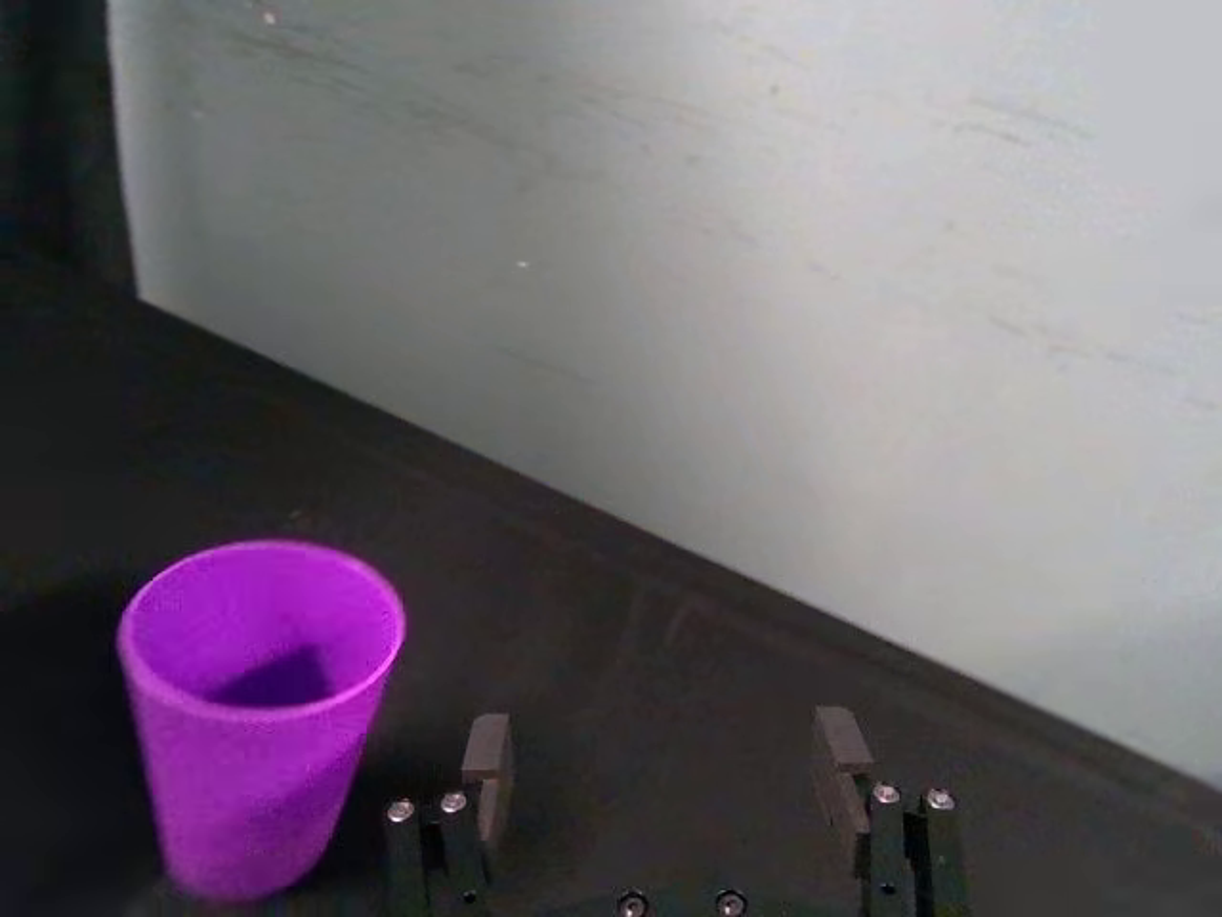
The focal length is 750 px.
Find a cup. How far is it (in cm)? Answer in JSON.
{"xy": [260, 644], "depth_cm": 22.7}
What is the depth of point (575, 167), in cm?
67.0
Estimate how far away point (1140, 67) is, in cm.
51.1
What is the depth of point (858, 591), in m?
0.716
